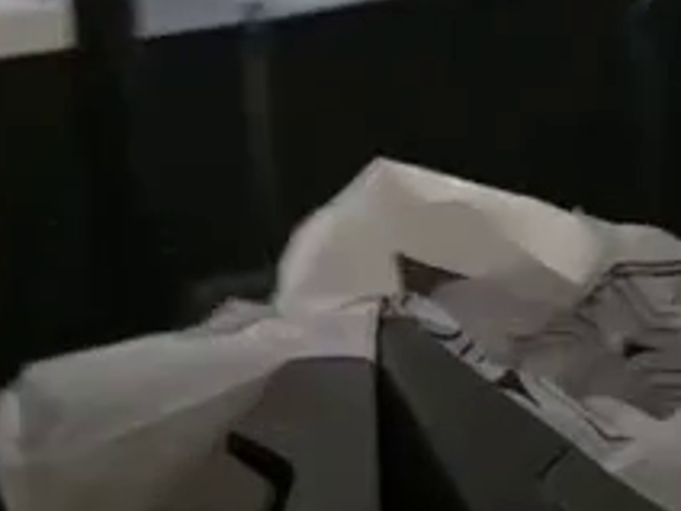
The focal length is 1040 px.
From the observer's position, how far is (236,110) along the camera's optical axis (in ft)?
9.36

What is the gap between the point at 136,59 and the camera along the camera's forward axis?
0.60 meters

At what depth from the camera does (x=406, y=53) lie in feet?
9.02

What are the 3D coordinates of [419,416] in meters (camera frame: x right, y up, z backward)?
(0.006, -0.012, -0.082)

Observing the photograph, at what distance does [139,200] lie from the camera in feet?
1.95

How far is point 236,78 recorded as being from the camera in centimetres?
285.8

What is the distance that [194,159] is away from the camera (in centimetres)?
286.1

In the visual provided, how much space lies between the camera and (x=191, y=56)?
2887mm

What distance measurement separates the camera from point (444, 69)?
8.800ft

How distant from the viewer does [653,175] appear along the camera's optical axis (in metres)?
2.37
